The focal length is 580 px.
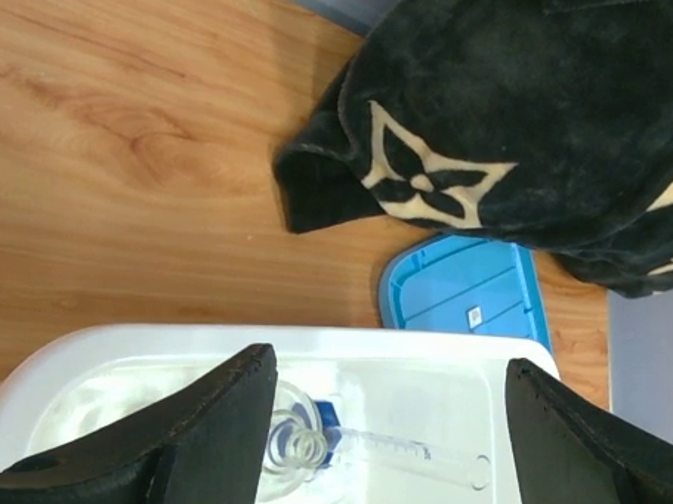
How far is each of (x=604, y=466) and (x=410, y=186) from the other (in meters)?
0.426

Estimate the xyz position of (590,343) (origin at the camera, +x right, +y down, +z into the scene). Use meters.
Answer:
(0.352, 0.126, 0.764)

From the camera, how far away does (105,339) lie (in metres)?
0.196

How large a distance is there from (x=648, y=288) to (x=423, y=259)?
0.375m

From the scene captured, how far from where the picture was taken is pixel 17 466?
77 millimetres

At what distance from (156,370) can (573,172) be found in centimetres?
33.5

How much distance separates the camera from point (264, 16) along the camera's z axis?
0.476 meters

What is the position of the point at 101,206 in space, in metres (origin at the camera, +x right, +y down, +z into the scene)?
(-0.146, -0.028, 0.378)

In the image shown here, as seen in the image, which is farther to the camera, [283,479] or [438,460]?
[438,460]

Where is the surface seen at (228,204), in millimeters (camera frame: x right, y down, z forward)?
(-78, -34, 435)

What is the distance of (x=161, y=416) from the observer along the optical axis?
97 millimetres

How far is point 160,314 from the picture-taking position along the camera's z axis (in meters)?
0.393

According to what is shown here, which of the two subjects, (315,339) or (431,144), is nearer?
(315,339)

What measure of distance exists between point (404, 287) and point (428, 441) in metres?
0.150

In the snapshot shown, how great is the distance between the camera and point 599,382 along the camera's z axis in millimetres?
769

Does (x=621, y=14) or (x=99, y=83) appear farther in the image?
(x=99, y=83)

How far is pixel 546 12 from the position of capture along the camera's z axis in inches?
13.09

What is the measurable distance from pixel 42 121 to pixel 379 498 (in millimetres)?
369

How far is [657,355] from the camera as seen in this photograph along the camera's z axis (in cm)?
81.8

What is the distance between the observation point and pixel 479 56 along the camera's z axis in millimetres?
394

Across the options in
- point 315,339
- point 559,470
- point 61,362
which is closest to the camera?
point 559,470

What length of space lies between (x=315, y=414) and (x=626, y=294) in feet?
1.835

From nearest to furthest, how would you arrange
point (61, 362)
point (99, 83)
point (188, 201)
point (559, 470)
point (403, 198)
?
point (559, 470) < point (61, 362) < point (99, 83) < point (188, 201) < point (403, 198)
